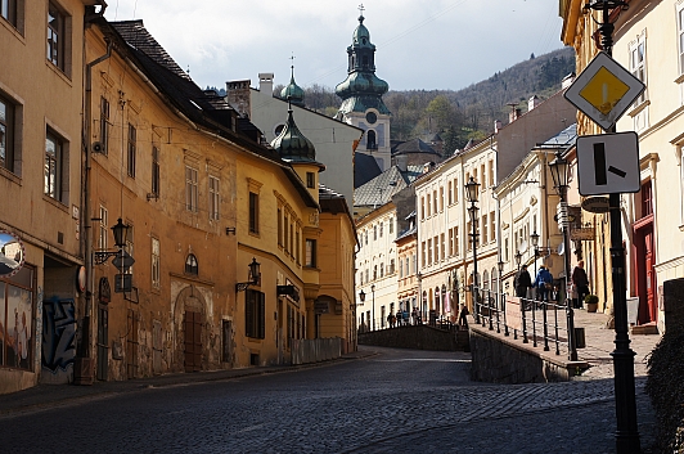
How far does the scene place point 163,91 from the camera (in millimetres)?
36647

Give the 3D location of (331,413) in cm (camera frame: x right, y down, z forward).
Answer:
(-14, 244, 1735)

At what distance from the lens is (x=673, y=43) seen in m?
31.9

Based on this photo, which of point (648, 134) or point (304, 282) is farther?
point (304, 282)

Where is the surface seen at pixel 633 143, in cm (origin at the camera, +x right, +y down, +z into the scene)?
(267, -77, 1208)

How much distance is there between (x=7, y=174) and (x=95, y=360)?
6585 mm

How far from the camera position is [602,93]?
1249 centimetres

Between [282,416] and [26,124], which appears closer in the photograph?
[282,416]

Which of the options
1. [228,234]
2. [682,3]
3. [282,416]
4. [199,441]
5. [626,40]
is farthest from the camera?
[228,234]

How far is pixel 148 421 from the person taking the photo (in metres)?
17.1

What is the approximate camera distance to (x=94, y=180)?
30.8 metres

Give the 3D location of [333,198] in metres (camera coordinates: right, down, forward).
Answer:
(-0.43, -1.47, 68.61)

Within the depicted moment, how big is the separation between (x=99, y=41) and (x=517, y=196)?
46491 mm

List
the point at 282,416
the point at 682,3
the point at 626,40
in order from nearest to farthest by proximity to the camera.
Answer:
1. the point at 282,416
2. the point at 682,3
3. the point at 626,40

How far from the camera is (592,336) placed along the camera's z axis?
104 ft

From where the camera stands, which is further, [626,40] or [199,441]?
[626,40]

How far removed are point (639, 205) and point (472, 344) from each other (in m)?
6.52

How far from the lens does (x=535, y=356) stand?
26421mm

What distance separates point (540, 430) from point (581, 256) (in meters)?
38.1

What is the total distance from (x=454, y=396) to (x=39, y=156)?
38.0 ft

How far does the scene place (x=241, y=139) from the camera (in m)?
44.4

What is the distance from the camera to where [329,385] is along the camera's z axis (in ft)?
90.4

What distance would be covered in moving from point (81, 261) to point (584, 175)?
19520mm
